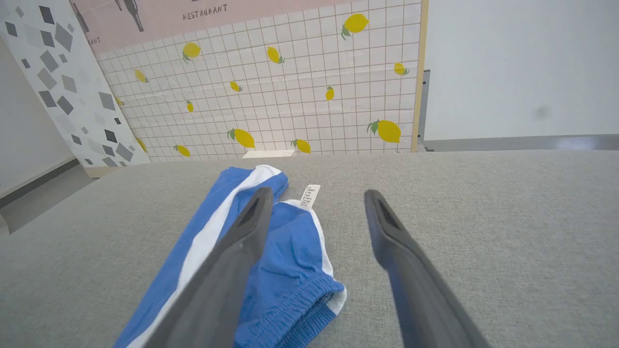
[INFO] distant one of the spot at (292,315), the spot at (311,83): the spot at (311,83)
[INFO] sensor-to-spot at (335,192) distance: 0.310 m
[INFO] the spot at (413,194) observed depth: 0.284 m
[INFO] depth to the spot at (208,266): 0.069 m
[INFO] the spot at (383,281)/the spot at (51,264) closer to camera: the spot at (383,281)
[INFO] 3D dist the spot at (208,266) to the spot at (311,83): 0.843 m
